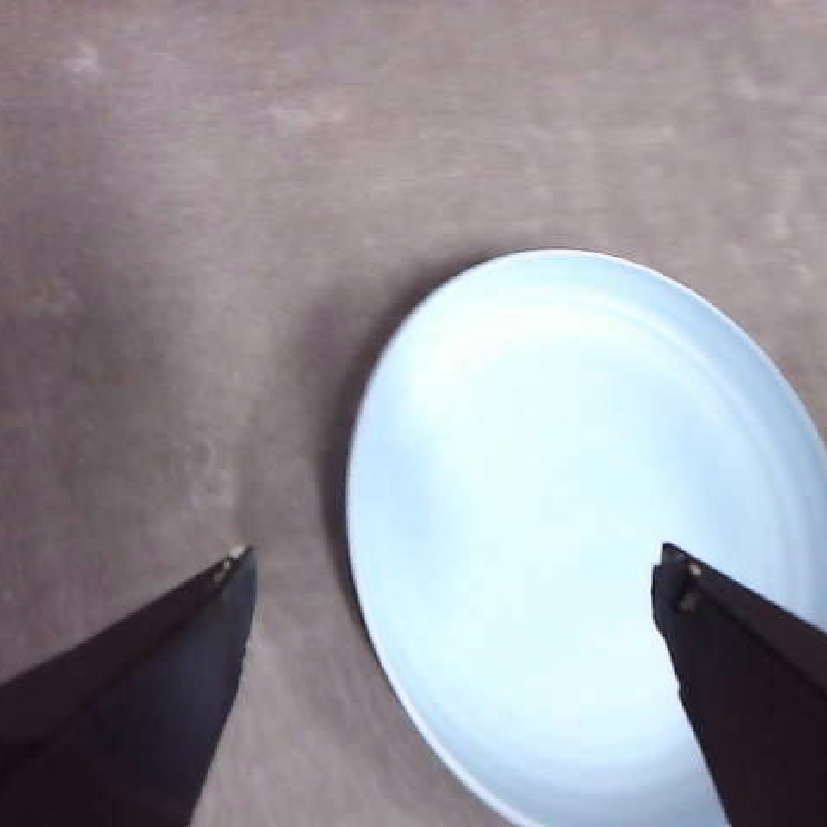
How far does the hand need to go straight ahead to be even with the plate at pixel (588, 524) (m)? about 0.147 meters
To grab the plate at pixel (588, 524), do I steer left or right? right
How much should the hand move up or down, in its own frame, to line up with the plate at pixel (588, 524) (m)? down: 0.071 meters
